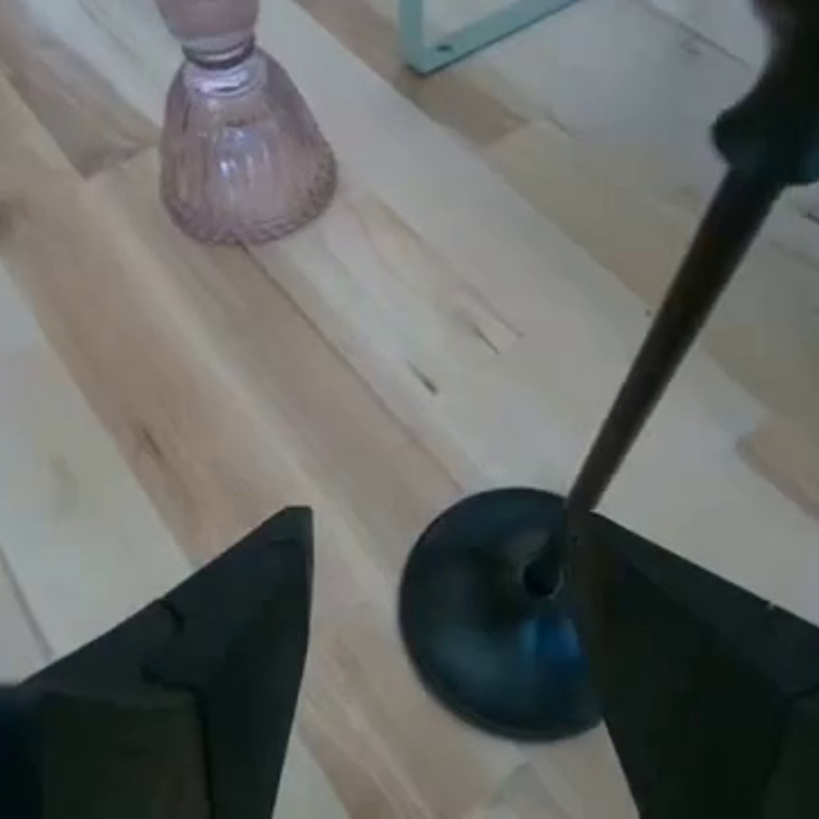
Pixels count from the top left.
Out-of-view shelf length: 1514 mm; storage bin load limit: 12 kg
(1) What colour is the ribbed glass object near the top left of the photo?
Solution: Pale pink
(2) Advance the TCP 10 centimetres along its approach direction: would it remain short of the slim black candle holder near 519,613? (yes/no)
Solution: No
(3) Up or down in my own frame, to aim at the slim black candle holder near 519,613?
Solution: It's down.
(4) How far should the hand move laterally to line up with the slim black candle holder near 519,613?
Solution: Approximately 2.7 centimetres right.
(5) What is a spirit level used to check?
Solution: It checks whether a surface is level or plumb.
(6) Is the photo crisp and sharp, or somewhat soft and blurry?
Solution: Somewhat soft and blurry
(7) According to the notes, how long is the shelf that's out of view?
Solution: 1514 mm
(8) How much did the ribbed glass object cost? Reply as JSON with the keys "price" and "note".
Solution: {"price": null, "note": "The photo can't show what it cost."}
